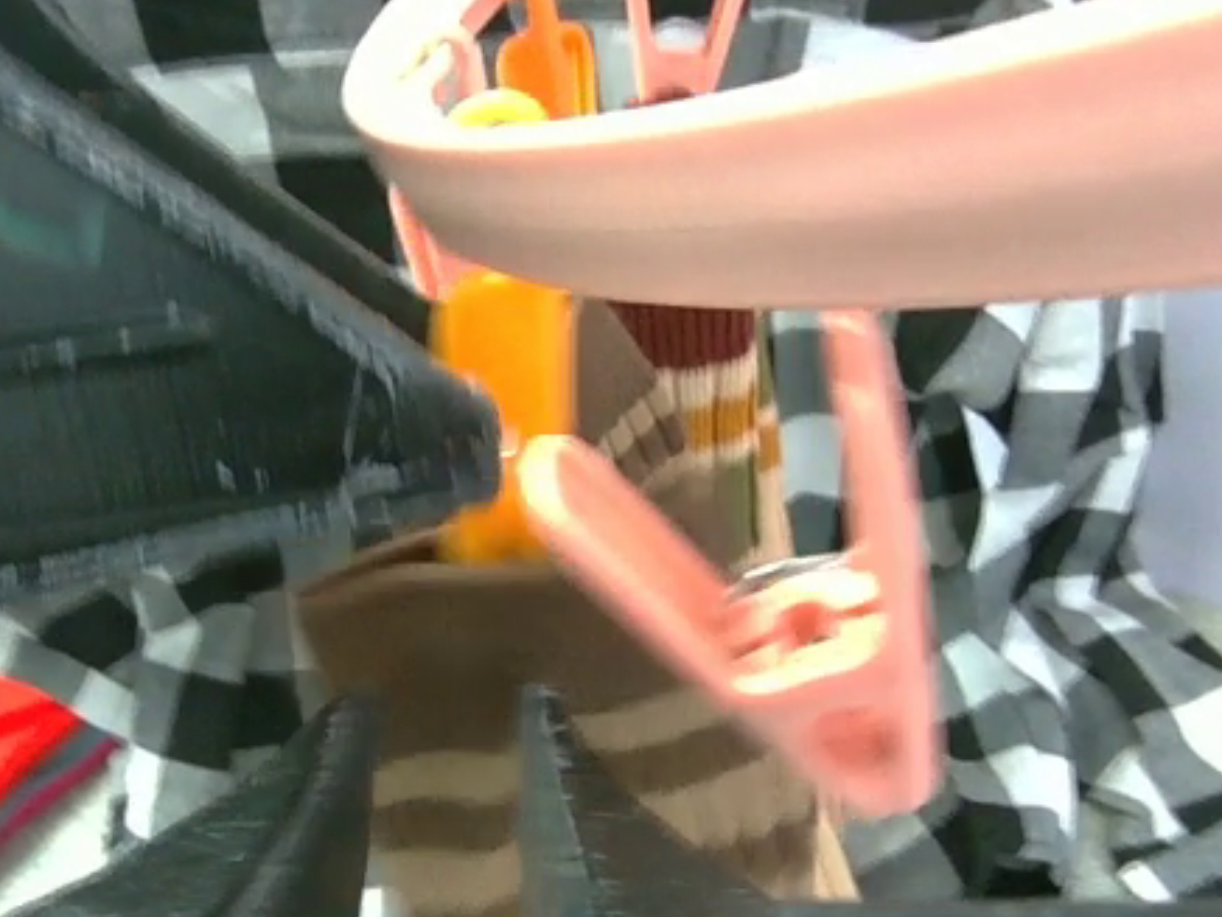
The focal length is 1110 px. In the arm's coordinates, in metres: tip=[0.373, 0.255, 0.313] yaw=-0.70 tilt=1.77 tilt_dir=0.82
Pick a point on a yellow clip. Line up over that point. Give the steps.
Yellow clip: at (500, 332)
Where the gripper would land: (440, 723)
Gap right in the picture ≈ 0.018 m
Gap up in the picture ≈ 0.039 m
Picture right, in the arm's axes = (cos(yaw), sin(yaw)) = (cos(-0.70), sin(-0.70)) = (0.765, -0.644)
Picture up, in the arm's axes = (-sin(yaw), cos(yaw)) = (0.644, 0.765)
Move = gap right × picture right + gap up × picture up = 0.018 × (0.765, -0.644) + 0.039 × (0.644, 0.765) = (0.039, 0.018) m
Goal = tip + move = (0.373, 0.255) + (0.039, 0.018) = (0.412, 0.273) m
Distance to move = √(0.039² + 0.018²) = 0.043 m
Lined up before moving (within 0.02 m)? 0.043 ≥ 0.02, so no
